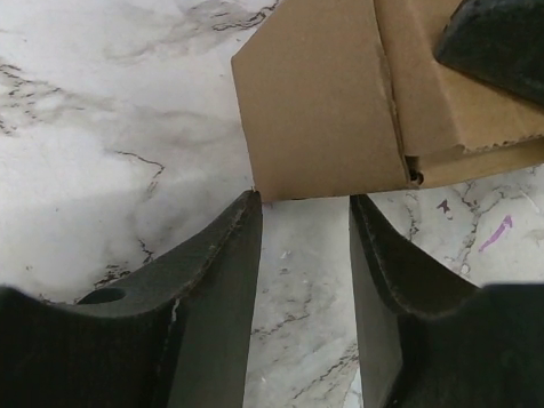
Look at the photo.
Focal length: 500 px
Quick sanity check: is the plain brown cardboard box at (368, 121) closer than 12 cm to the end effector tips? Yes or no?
Yes
